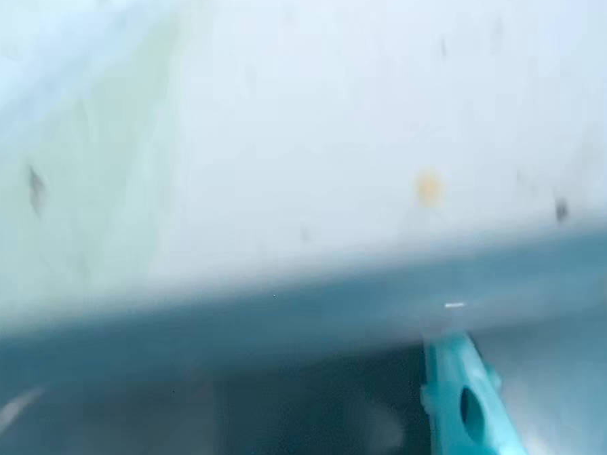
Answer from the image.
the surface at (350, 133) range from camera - 10.0 centimetres
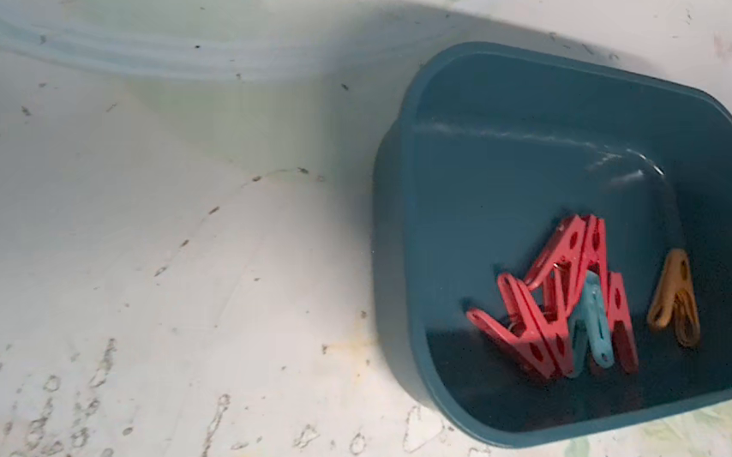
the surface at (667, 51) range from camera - 40.3 centimetres
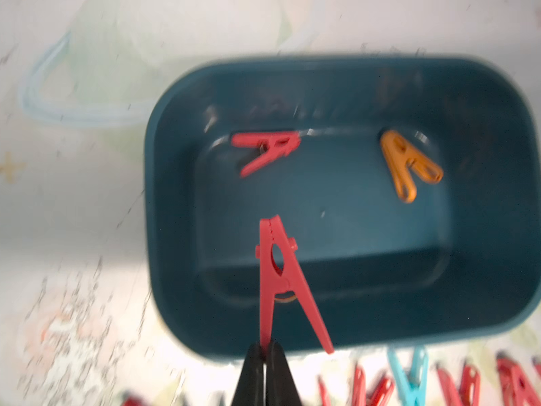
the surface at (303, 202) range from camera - 19.7 centimetres
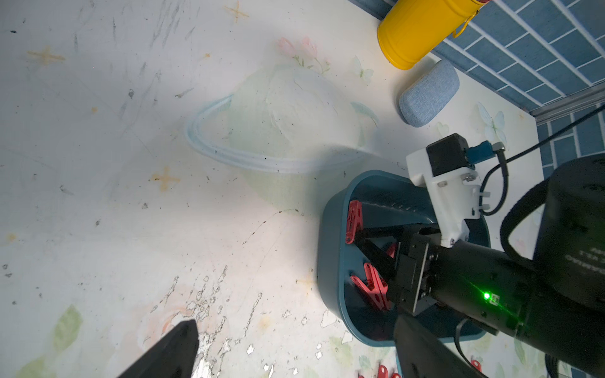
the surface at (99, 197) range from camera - 18.8 centimetres
